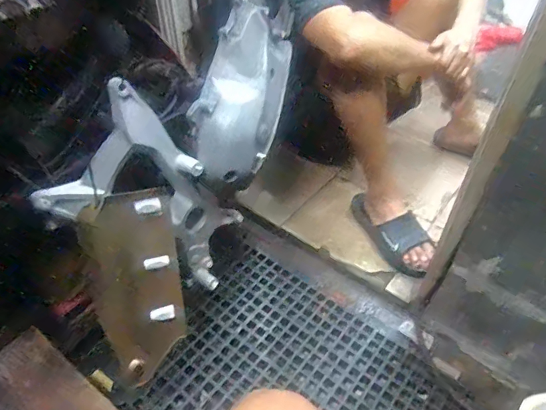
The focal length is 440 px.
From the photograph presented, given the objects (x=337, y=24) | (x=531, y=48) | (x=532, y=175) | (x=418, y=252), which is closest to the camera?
(x=531, y=48)

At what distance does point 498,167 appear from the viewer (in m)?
0.649

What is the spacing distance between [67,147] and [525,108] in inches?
25.84

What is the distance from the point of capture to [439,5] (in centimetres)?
106.8

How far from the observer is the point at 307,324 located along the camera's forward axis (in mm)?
941

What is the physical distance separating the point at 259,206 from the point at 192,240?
13.28 inches

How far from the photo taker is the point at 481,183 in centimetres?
67.7

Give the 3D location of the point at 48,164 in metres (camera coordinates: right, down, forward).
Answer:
(-0.322, -0.058, 0.640)

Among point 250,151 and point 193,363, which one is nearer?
point 250,151

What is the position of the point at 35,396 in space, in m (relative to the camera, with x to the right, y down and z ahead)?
(-0.336, 0.271, 0.633)

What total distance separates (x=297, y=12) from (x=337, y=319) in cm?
64.5

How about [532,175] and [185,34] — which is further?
[185,34]

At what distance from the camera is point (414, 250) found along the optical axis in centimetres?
100.8

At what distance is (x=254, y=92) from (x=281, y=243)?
0.444m

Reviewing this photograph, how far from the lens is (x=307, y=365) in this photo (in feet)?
2.866

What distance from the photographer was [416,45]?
857 millimetres

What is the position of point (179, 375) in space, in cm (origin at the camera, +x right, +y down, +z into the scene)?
(-18.0, 32.7, 85.0)

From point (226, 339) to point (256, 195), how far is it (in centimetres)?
40.3

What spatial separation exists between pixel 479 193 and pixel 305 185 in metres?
0.575

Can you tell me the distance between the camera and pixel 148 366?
0.725 meters

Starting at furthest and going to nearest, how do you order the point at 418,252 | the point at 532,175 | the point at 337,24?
the point at 418,252, the point at 337,24, the point at 532,175

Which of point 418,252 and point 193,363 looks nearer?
point 193,363

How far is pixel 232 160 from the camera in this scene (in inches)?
30.08
